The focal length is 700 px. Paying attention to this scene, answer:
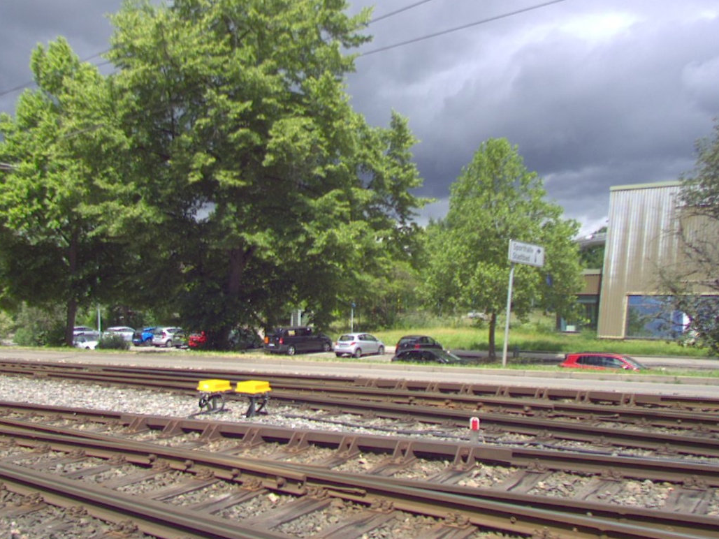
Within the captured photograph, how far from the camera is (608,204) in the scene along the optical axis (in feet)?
164

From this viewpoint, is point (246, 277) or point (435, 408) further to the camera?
point (246, 277)

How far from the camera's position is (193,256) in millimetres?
26900

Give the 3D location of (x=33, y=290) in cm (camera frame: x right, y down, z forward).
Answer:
(-1544, 95, 3133)

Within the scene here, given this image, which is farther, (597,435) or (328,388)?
(328,388)

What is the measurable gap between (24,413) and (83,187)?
49.7ft

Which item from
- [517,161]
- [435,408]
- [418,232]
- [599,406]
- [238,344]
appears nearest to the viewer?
[599,406]

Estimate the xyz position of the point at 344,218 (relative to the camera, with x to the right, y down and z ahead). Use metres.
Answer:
(-0.54, -1.65, 23.75)

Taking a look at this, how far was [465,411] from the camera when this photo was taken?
8558mm

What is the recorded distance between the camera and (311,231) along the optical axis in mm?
22070

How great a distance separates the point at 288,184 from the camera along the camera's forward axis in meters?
24.7

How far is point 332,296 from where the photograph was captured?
27841 millimetres

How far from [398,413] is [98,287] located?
25.5 m

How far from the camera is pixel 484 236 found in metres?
38.4

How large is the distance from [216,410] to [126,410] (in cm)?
152

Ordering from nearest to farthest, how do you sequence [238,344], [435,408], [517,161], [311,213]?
[435,408] → [311,213] → [238,344] → [517,161]

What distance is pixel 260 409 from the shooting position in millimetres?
9207

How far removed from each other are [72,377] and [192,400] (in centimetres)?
448

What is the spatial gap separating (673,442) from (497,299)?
2977cm

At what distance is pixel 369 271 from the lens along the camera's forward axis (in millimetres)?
25475

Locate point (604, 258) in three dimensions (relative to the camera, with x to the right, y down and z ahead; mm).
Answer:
(16027, -627, 49169)

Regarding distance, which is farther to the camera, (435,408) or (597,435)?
(435,408)

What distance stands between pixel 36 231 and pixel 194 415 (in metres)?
25.0
